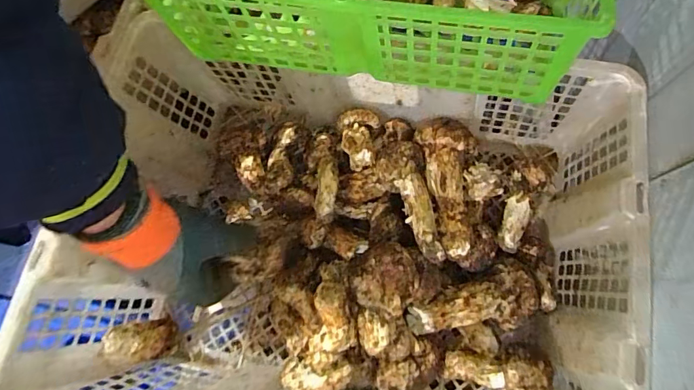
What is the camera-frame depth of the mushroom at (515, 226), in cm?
46.7
